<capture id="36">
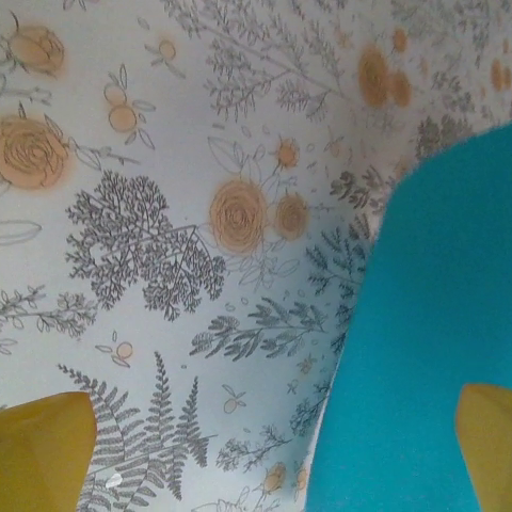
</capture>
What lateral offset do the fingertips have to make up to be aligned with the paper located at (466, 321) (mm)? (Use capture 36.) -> Around 82 millimetres right.
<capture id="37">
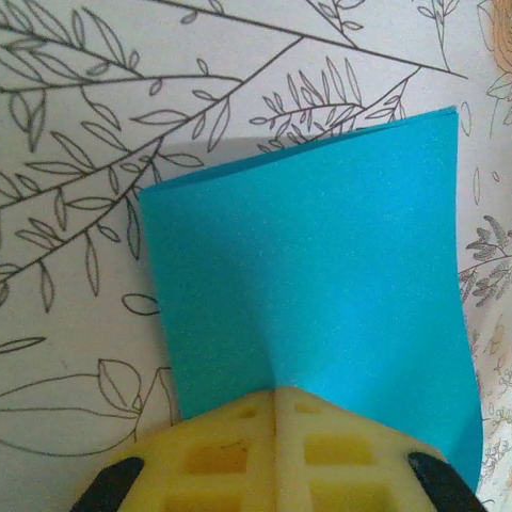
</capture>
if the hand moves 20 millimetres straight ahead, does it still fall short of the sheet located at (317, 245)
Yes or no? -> No.
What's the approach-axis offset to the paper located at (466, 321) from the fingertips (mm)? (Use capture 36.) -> Something like 75 millimetres.
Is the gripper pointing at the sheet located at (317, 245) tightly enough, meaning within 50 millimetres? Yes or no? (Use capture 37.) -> Yes.
